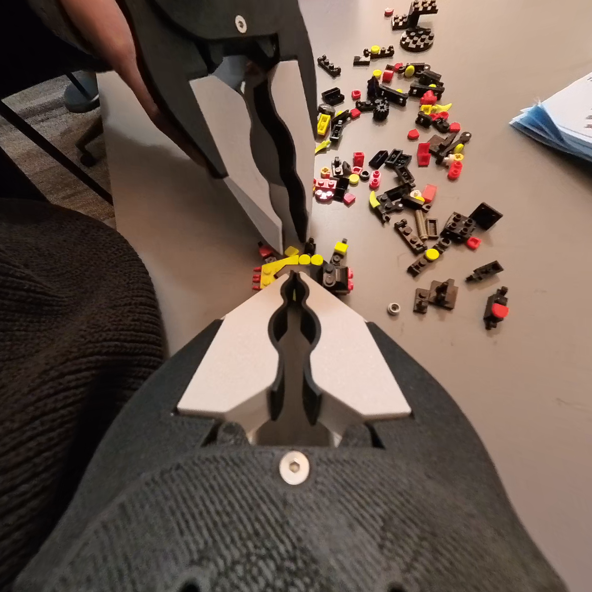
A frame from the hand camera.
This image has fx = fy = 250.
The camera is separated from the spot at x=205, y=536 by 4.1 cm.
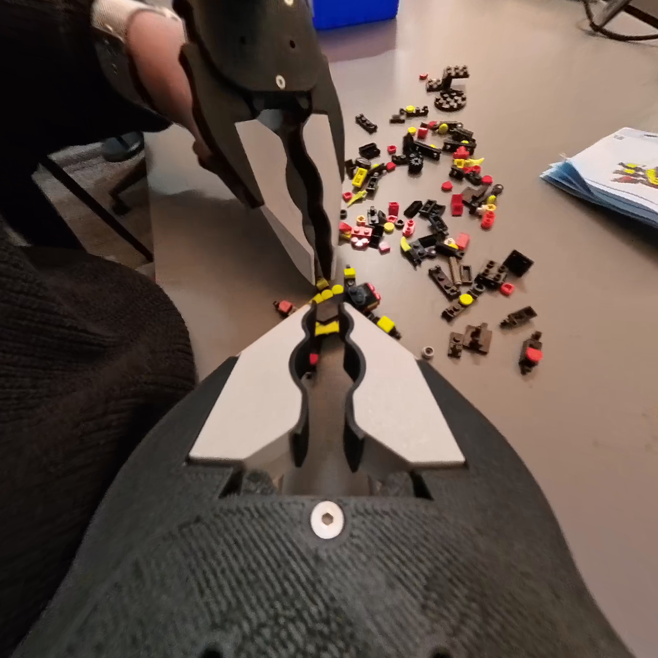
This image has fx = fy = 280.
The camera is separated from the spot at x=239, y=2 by 13.2 cm.
